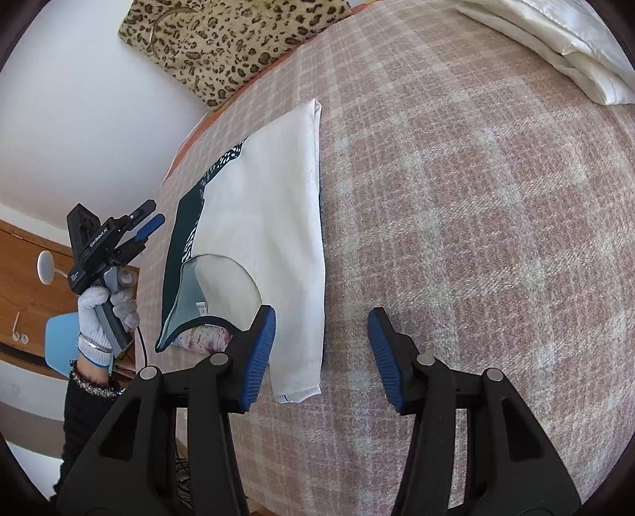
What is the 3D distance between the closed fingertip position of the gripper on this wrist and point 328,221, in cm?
5.9

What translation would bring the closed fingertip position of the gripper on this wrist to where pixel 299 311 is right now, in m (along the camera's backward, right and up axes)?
(-0.004, -0.012, 0.003)

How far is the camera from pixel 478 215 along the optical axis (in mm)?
96

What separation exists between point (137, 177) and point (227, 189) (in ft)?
2.601

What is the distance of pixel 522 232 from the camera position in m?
0.080

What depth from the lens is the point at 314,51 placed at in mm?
246

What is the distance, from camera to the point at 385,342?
86mm

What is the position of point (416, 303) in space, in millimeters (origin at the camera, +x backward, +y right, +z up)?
(-105, 45, -24)

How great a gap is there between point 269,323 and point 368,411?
2.64 inches

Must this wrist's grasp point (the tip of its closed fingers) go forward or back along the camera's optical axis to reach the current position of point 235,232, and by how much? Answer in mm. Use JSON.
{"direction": "forward", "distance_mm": 58}

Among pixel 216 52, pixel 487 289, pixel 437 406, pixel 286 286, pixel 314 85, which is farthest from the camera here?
pixel 216 52

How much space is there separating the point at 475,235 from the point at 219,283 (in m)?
0.176

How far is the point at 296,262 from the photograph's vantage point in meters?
0.143

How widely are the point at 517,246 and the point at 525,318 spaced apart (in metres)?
0.031

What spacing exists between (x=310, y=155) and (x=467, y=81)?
12.7cm

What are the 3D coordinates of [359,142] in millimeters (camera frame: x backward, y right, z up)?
(-152, 27, 73)

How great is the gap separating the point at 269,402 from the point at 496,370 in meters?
0.138

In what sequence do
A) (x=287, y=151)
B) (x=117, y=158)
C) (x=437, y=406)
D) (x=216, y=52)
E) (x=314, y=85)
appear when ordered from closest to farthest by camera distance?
(x=437, y=406), (x=287, y=151), (x=314, y=85), (x=216, y=52), (x=117, y=158)

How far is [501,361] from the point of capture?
2.88 inches

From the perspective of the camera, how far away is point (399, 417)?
92mm

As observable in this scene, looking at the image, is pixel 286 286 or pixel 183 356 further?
pixel 183 356

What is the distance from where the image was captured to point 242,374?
7.0 cm

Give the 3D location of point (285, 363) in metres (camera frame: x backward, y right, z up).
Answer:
(-0.129, -0.019, -0.064)

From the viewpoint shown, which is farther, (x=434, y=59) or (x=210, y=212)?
(x=210, y=212)

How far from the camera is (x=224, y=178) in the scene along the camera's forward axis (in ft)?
0.747

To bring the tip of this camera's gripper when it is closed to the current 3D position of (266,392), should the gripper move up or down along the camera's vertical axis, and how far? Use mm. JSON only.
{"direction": "down", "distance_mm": 59}

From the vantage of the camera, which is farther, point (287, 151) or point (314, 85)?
point (314, 85)
